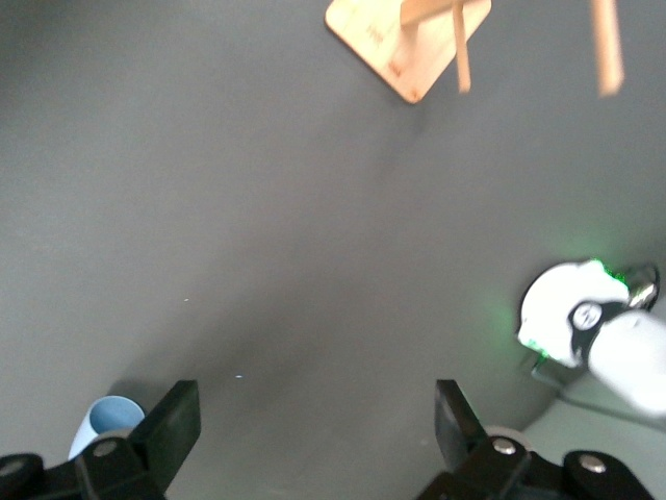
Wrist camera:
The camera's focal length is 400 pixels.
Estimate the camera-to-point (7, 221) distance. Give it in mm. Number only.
497
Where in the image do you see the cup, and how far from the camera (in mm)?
(103, 422), 617 millimetres
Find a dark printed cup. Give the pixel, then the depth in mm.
no dark printed cup visible
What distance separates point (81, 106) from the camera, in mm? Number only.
468
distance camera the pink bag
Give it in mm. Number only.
no pink bag in view
